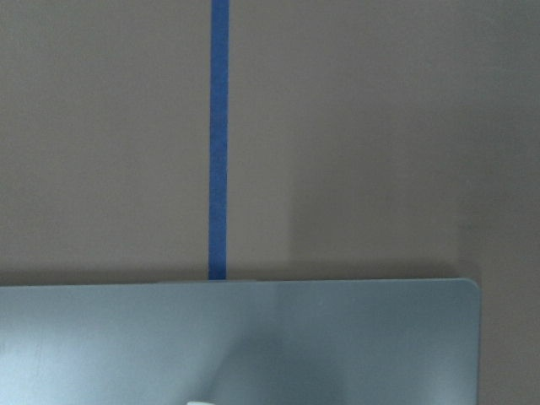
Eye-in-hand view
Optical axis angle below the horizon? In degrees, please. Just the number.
86
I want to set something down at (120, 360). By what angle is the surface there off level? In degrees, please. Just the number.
1
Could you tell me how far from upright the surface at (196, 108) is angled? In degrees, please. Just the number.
90
